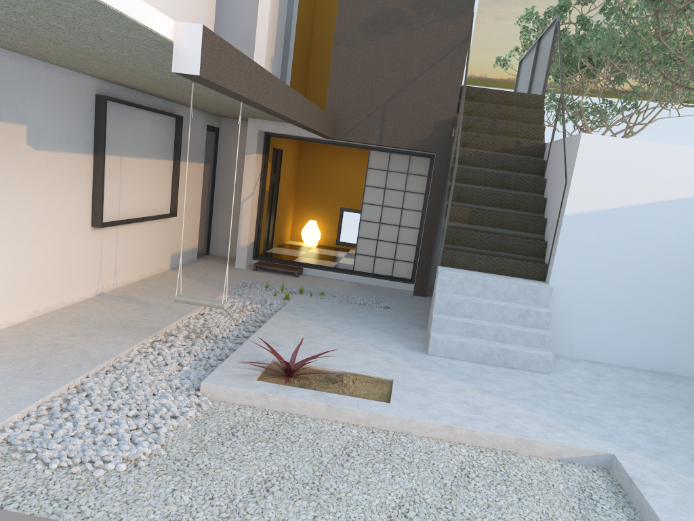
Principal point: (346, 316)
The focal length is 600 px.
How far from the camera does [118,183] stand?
6471 millimetres

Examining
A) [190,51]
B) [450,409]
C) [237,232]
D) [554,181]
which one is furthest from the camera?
[237,232]

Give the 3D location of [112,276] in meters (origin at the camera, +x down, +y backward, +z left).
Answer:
(-0.46, -6.70, 2.62)

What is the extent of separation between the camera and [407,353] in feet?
18.6

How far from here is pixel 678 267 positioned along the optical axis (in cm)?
599

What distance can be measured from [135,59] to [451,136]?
4.89m

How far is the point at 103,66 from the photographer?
4701 mm

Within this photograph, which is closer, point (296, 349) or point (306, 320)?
point (296, 349)

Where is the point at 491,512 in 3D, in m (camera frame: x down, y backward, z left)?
(1.07, -3.29, -0.80)

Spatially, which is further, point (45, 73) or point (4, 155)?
point (45, 73)

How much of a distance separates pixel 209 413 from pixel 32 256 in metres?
2.46

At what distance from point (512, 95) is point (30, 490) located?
741cm

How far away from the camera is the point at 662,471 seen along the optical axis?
3848mm

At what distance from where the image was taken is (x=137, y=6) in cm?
279

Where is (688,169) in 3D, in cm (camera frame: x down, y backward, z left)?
(-142, -578, -330)

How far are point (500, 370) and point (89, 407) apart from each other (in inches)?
138

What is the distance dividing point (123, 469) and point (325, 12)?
33.5ft

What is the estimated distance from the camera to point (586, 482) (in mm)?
3797

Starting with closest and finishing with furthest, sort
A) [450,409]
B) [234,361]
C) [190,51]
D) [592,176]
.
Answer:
1. [190,51]
2. [450,409]
3. [234,361]
4. [592,176]

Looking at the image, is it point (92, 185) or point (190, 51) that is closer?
point (190, 51)

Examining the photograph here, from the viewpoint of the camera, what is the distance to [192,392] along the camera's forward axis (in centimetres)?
427

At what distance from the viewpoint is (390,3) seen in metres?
7.72

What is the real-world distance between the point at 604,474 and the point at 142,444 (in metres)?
2.93
